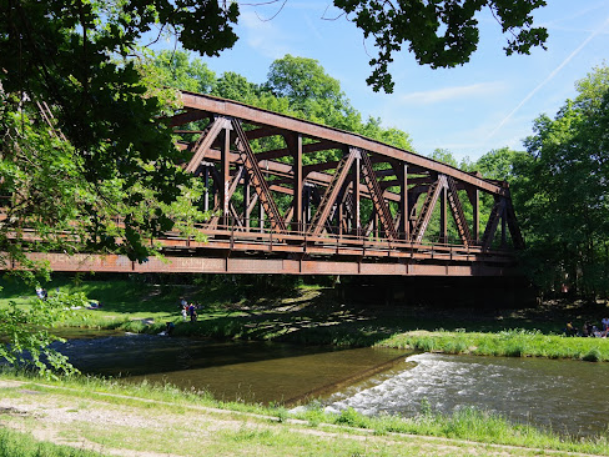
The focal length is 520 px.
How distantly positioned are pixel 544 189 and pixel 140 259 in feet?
124

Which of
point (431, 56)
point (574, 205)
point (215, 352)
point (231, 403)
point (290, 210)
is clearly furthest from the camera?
point (574, 205)

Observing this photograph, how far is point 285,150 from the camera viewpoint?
24028 millimetres

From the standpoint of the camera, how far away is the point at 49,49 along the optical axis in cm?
417

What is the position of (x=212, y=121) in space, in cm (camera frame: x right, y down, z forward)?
(-309, -358, 1729)

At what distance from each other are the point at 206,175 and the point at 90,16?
18995mm

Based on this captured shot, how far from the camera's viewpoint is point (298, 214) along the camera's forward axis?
829 inches

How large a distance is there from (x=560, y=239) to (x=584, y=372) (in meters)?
14.1

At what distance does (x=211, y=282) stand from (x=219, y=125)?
3063 cm

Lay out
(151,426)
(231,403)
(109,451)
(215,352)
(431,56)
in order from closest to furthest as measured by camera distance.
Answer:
(431,56)
(109,451)
(151,426)
(231,403)
(215,352)

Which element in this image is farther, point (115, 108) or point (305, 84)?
point (305, 84)

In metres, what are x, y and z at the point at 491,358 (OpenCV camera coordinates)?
(8.44, 5.92, 23.49)

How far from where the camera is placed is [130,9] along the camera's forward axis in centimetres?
412

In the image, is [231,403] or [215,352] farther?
[215,352]

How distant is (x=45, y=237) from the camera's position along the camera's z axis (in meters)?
9.15

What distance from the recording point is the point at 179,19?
4.40m

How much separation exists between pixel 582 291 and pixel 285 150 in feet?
82.8

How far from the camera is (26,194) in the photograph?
9.21 meters

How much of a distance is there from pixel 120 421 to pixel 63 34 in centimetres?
821

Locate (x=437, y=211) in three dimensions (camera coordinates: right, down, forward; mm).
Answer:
(14396, -1807, 56433)

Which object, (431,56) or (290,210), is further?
(290,210)

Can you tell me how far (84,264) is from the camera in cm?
1184

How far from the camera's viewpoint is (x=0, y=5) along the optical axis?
4207 mm
